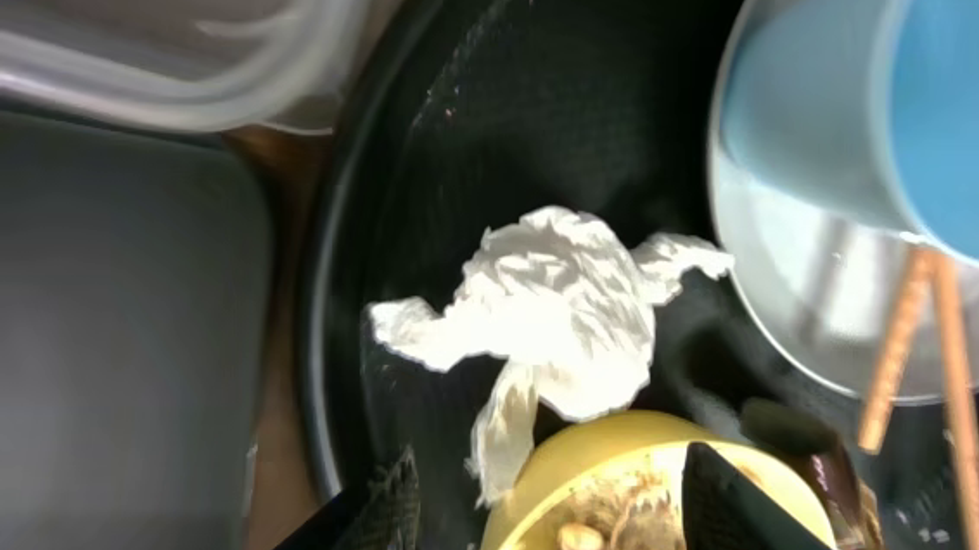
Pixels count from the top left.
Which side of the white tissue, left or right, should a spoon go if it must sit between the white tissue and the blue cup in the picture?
right

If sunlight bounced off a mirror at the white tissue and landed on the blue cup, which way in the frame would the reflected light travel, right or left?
right

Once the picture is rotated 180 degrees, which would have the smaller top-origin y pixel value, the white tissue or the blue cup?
the white tissue

